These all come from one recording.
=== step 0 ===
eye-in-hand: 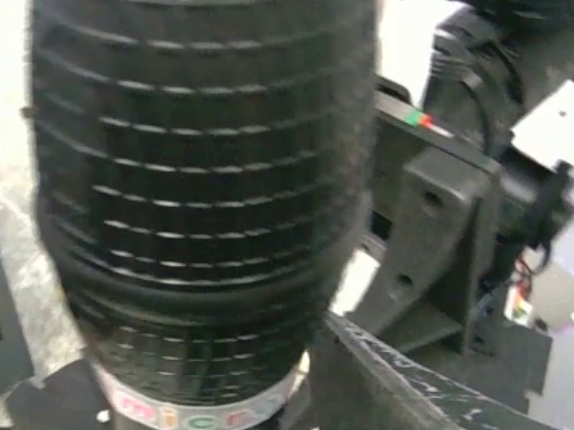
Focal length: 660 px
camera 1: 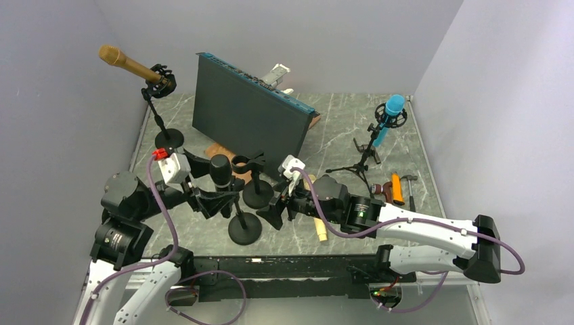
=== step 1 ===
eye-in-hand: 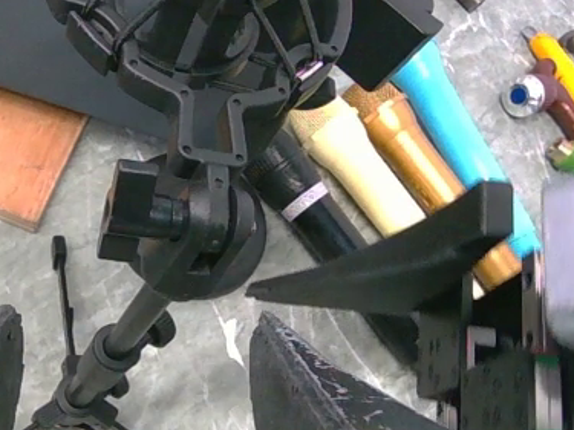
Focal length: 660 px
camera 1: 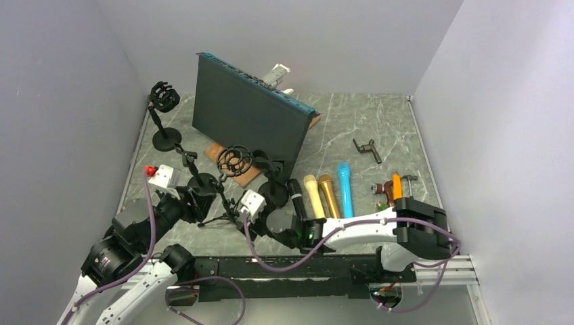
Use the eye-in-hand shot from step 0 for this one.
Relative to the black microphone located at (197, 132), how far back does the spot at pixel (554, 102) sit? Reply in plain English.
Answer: The depth gap between the black microphone located at (197, 132) and the farther spot at pixel (554, 102) is 467mm.
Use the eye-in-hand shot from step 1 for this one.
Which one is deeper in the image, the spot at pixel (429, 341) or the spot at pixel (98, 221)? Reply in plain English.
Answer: Out of the spot at pixel (98, 221) and the spot at pixel (429, 341), the one further from the camera is the spot at pixel (98, 221).
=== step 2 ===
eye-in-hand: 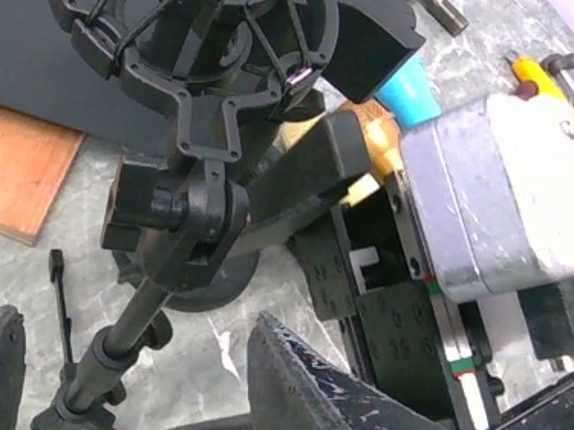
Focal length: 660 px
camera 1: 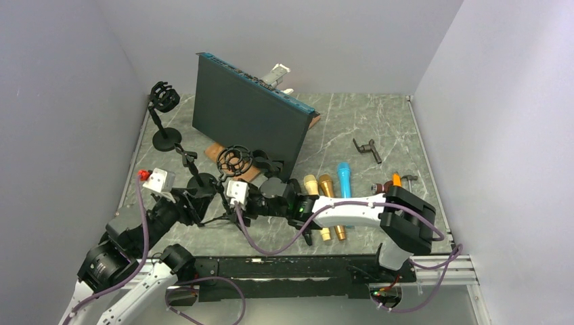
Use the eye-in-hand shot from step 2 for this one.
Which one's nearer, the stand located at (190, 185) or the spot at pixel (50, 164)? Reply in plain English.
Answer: Between the stand located at (190, 185) and the spot at pixel (50, 164), the one more in the foreground is the stand located at (190, 185).
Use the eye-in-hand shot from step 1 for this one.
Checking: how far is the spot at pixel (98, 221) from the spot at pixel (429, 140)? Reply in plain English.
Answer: The actual distance between the spot at pixel (98, 221) and the spot at pixel (429, 140) is close to 300mm.
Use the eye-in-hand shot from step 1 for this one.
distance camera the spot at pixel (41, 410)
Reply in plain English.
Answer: The spot at pixel (41, 410) appears at a camera distance of 319mm.
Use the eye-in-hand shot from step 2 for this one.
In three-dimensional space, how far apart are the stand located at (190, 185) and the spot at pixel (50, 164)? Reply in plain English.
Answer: The Euclidean distance from the stand located at (190, 185) to the spot at pixel (50, 164) measures 315mm.
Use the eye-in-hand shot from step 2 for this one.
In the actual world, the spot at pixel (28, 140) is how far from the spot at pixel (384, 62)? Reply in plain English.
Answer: A string stretched from the spot at pixel (28, 140) to the spot at pixel (384, 62) would measure 263mm.
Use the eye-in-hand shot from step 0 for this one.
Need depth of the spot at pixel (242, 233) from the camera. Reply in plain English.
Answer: The spot at pixel (242, 233) sits 88mm from the camera.
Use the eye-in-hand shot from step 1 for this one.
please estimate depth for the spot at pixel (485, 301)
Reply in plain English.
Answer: The spot at pixel (485, 301) sits 261mm from the camera.
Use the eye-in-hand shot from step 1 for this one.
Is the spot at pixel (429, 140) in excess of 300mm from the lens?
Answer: yes
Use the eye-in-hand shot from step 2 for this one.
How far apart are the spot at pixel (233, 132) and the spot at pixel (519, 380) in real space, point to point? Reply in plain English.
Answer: The distance separating the spot at pixel (233, 132) and the spot at pixel (519, 380) is roughly 443mm.
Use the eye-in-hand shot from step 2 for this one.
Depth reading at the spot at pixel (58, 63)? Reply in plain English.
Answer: In camera coordinates, the spot at pixel (58, 63) has a depth of 419mm.
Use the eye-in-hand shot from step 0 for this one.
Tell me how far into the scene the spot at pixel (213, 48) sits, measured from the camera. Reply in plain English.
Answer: Along the camera's viewing axis, the spot at pixel (213, 48) is 76mm out.
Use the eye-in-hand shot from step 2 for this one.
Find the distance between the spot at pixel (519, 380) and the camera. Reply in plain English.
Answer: The camera is separated from the spot at pixel (519, 380) by 545mm.
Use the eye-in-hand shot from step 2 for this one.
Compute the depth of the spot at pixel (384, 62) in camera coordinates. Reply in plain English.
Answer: The camera is separated from the spot at pixel (384, 62) by 302mm.
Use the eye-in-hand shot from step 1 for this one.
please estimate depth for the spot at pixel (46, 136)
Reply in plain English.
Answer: The spot at pixel (46, 136) appears at a camera distance of 434mm.
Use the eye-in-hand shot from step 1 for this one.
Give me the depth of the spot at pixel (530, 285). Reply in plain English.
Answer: The estimated depth of the spot at pixel (530, 285) from the camera is 225mm.
